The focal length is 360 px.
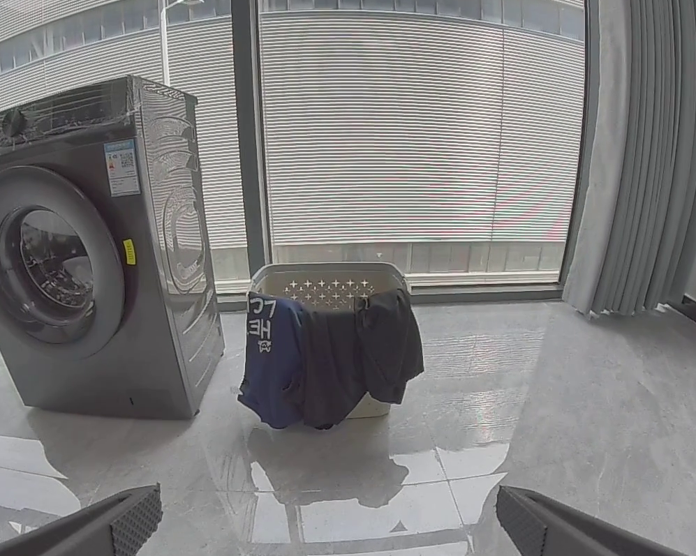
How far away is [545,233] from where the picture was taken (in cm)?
167.1

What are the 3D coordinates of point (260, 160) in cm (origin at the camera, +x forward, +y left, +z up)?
(133.7, 32.7, 45.1)

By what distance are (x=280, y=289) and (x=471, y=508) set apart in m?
0.736

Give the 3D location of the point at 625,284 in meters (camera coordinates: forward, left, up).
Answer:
(1.419, -1.244, -0.007)

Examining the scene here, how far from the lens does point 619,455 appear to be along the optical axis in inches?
29.51

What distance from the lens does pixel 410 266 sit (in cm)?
166.0

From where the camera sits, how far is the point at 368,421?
915 millimetres

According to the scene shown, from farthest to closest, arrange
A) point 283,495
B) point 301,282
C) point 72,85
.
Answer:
point 72,85 → point 301,282 → point 283,495

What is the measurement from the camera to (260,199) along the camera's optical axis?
1.333 metres

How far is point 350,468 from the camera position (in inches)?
29.98

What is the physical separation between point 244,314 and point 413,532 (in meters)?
1.126

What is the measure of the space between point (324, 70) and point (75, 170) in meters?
1.031

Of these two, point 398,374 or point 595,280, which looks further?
point 595,280

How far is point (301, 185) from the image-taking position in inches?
58.34

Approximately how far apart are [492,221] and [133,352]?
1.518 meters

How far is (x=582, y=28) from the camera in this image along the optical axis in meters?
1.339

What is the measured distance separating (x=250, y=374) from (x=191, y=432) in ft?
0.831

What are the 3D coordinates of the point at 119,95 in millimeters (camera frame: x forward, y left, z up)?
(585, 431, 361)

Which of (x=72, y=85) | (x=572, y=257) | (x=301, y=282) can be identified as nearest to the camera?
(x=301, y=282)

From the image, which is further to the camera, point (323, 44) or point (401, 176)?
point (401, 176)

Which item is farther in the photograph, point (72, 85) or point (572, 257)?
point (572, 257)

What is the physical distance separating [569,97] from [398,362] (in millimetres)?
1519

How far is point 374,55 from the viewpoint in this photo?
52.24 inches
